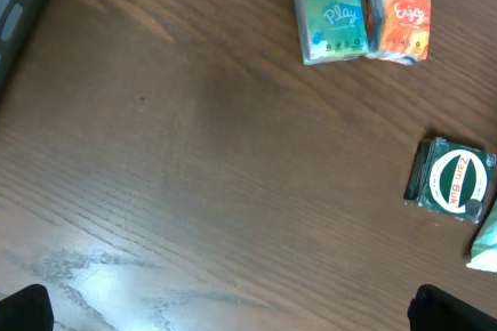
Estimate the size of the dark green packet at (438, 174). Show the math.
Real size: about 6.7 cm
Endpoints: (413, 167), (486, 189)
Size in the image = sqrt((486 - 413)^2 + (189 - 167)^2) = 76 px
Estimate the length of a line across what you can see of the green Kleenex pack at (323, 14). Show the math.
Real size: about 5.3 cm
Endpoints: (297, 18), (362, 9)
Size in the image = sqrt((362 - 297)^2 + (18 - 9)^2) = 66 px
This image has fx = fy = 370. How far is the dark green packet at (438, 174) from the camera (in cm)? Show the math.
Distance = focal length * real size / size in the image = 370 * 6.7 / 76 = 32.6 cm
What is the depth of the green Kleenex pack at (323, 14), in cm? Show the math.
Distance = focal length * real size / size in the image = 370 * 5.3 / 66 = 29.7 cm
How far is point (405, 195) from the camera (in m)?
0.342
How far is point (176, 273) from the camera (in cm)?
32.3
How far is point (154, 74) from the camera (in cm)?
31.5
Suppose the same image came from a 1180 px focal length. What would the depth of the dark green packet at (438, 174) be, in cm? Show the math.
Distance = focal length * real size / size in the image = 1180 * 6.7 / 76 = 104.0 cm
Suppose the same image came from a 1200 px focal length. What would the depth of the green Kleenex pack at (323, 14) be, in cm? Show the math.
Distance = focal length * real size / size in the image = 1200 * 5.3 / 66 = 96.4 cm
